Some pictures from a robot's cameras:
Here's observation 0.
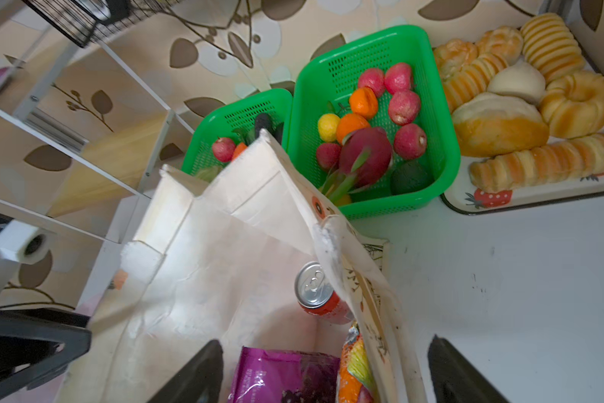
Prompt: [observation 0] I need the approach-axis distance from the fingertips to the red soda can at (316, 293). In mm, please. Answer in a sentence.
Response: The remaining forward travel before the fingers are even with the red soda can at (316, 293) is 172 mm.

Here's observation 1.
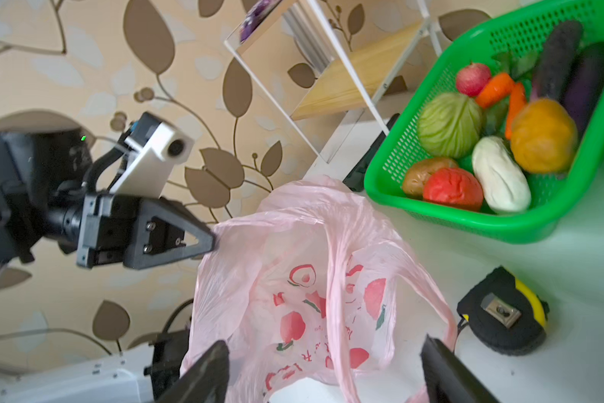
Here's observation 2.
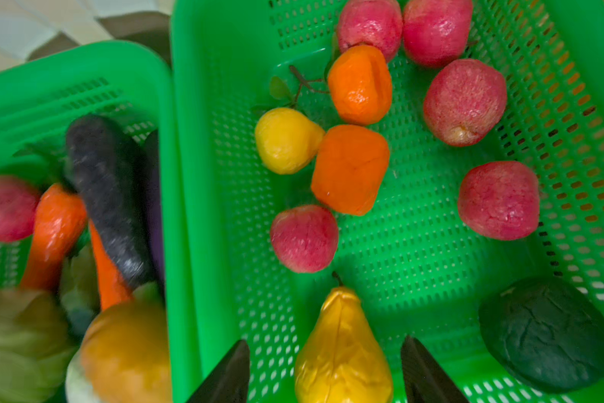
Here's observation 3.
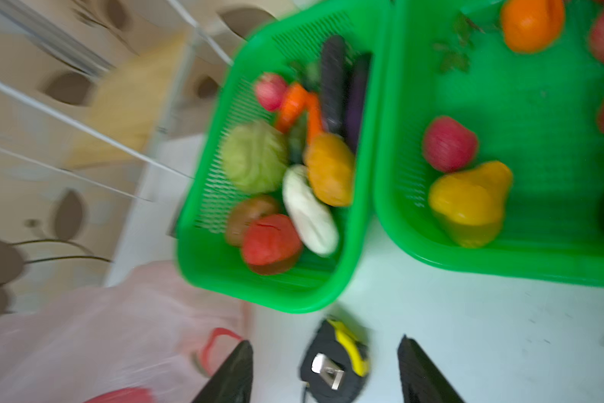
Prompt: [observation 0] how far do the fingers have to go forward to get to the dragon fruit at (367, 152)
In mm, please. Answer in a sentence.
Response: The dragon fruit at (367, 152) lies ahead of the gripper tips, along the gripper axis, by 328 mm.

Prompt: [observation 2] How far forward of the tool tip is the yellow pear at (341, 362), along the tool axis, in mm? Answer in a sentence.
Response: Counting only the direction the gripper points, the yellow pear at (341, 362) is ahead of the jaw tips by 40 mm.

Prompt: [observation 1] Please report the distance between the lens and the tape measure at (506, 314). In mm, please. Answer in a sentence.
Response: The z-distance from the camera to the tape measure at (506, 314) is 257 mm.

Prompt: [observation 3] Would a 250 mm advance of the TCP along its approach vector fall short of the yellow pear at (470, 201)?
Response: No

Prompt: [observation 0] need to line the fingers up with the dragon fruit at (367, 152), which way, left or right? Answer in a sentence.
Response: Relative to the end effector, the dragon fruit at (367, 152) falls on the right.

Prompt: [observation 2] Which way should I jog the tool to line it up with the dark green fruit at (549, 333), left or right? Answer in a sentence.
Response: To line up with the dark green fruit at (549, 333), the gripper must shift right.

